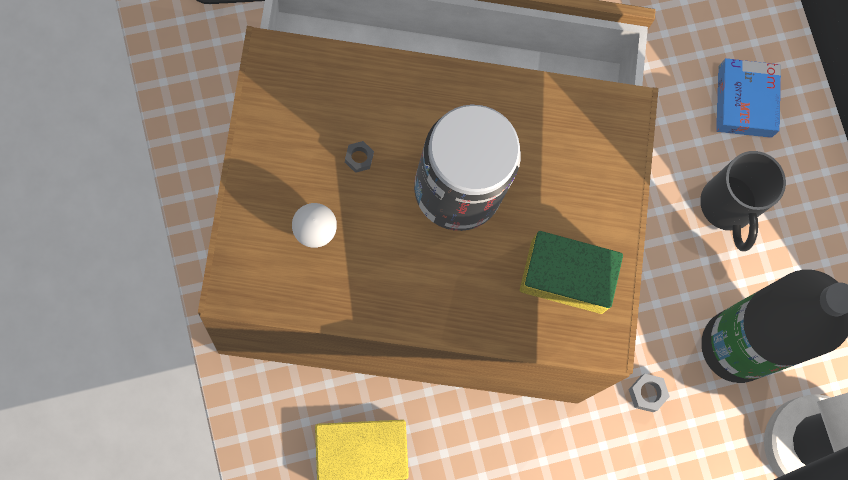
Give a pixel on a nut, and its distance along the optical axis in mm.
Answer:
[657,386], 1508 mm

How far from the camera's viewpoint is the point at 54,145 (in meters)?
2.395

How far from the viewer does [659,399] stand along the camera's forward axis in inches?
58.95

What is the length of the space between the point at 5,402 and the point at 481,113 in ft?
4.679

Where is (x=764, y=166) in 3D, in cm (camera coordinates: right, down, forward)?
(39.5, -8.5, 151.3)

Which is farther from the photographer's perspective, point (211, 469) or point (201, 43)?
point (211, 469)

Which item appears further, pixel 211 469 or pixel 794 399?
pixel 211 469

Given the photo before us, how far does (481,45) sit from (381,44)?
0.112 m

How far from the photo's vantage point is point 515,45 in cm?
145.3

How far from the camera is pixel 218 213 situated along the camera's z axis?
126.4cm

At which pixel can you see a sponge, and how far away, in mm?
(362, 450), 1447 mm

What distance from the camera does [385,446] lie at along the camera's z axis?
145.0 centimetres

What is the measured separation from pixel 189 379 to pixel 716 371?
1105 mm

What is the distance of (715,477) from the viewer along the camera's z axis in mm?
1503

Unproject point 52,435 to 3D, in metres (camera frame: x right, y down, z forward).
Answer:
(-0.649, 0.341, 2.279)

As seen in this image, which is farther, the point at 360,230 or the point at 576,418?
the point at 576,418

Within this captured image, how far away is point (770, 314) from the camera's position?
1.308 m

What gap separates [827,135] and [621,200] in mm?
440

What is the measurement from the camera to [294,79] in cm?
130.2
